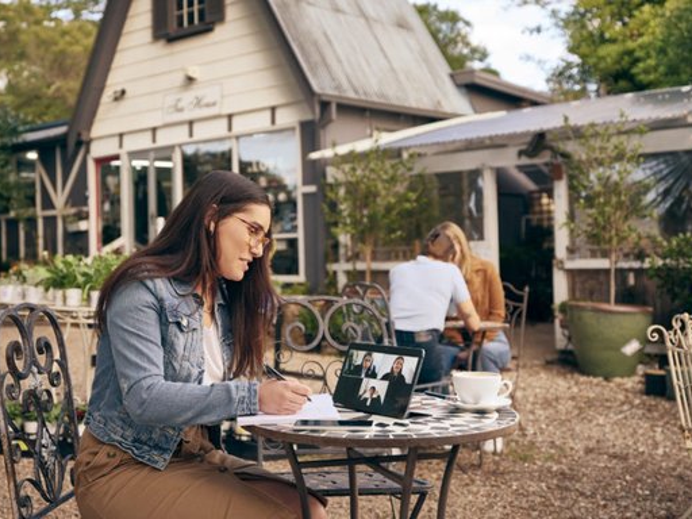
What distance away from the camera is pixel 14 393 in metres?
2.72

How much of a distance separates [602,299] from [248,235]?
317 inches

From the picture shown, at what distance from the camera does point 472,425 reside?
8.18 ft

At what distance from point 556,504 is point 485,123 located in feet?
26.5

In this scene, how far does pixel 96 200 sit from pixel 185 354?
14236mm

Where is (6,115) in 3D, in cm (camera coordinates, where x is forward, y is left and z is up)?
(1775, 664, 281)

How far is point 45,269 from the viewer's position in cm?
657

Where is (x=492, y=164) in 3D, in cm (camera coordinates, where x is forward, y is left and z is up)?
(1106, -180, 117)

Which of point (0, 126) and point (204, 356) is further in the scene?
point (0, 126)

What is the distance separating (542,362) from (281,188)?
4.88m

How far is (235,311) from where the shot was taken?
277 cm

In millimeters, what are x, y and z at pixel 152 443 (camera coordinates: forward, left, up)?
(2401, 514, -489)

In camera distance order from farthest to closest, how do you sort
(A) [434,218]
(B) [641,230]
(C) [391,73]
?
(C) [391,73], (A) [434,218], (B) [641,230]

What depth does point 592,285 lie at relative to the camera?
10030 millimetres

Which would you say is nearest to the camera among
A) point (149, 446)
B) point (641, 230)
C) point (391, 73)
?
point (149, 446)

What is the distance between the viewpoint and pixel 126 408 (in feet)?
7.65

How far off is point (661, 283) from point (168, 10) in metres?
9.21

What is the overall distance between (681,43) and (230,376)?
1271 cm

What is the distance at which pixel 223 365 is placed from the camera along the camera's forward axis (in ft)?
8.96

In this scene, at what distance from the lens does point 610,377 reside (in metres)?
8.90

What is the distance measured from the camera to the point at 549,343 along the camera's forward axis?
1152cm

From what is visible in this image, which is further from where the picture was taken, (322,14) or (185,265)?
(322,14)

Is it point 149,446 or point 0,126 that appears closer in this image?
point 149,446
